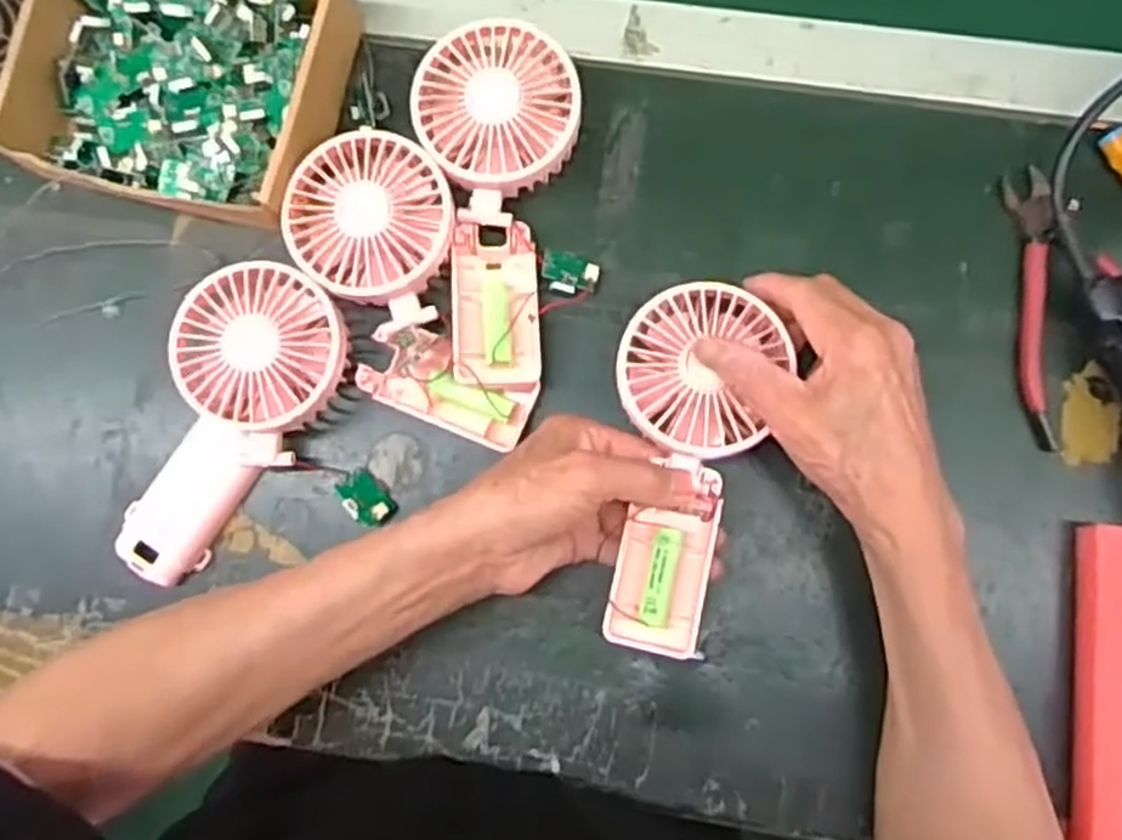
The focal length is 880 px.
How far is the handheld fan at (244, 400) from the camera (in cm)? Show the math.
Endpoints: (298, 271), (143, 579)
True size ≈ 18.4 cm
Apparent size = sqrt((298 - 143)^2 + (579 - 271)^2) = 345 px
Depth = focal length * true size / apparent size = 880 * 18.4 / 345 = 46.9 cm
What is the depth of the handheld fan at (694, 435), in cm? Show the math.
Endpoints: (735, 284), (616, 645)
True size ≈ 19.3 cm
Apparent size = sqrt((735 - 616)^2 + (645 - 284)^2) = 380 px
Depth = focal length * true size / apparent size = 880 * 19.3 / 380 = 44.7 cm
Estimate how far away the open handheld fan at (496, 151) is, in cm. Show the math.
Endpoints: (494, 18), (494, 388)
True size ≈ 19.8 cm
Apparent size = 388 - 18 = 370 px
Depth = focal length * true size / apparent size = 880 * 19.8 / 370 = 47.1 cm
